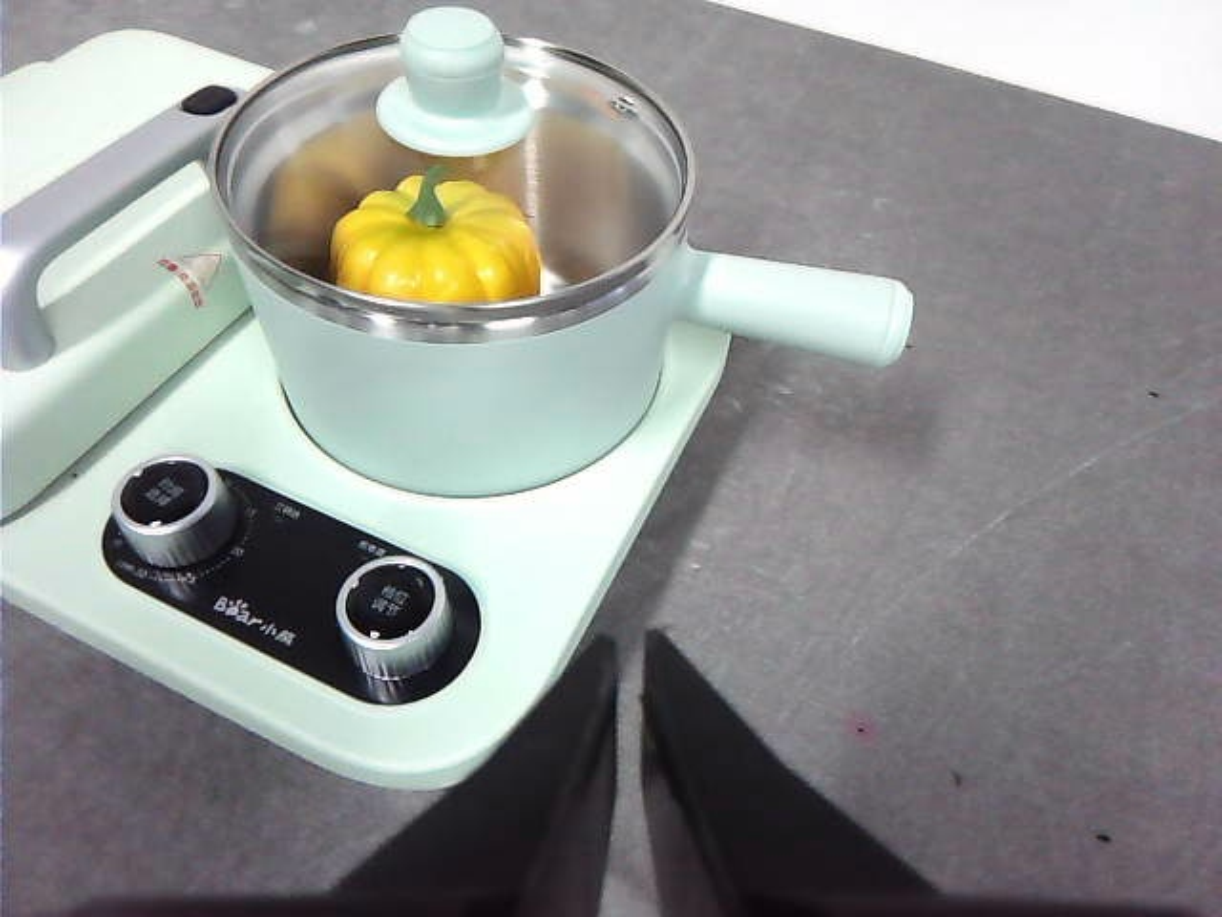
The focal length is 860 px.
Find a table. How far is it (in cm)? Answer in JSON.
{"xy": [993, 535], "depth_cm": 39.0}
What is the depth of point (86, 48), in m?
0.421
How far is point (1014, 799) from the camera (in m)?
0.317
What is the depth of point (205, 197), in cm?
34.0
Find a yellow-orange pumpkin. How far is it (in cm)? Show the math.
Location: (434, 243)
Opposite edges: (331, 238), (533, 238)
Apparent size = 533 − 331 = 202 px
True size ≈ 7.7 cm
Depth = focal length × true size / apparent size = 860 × 7.7 / 202 = 32.8 cm
